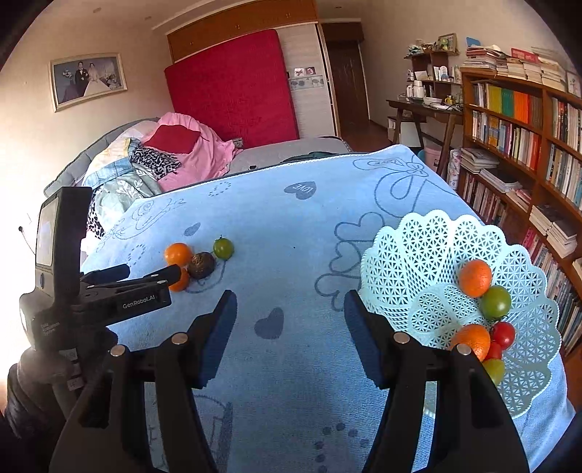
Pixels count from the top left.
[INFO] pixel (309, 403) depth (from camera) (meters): 0.15
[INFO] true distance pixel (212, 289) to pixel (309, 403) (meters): 0.18
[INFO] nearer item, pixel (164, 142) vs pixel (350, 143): pixel (164, 142)
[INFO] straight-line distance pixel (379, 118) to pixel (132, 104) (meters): 4.40
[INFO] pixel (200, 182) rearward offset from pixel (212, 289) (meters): 0.33
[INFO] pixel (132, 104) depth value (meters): 1.86
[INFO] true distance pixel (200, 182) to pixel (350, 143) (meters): 3.20
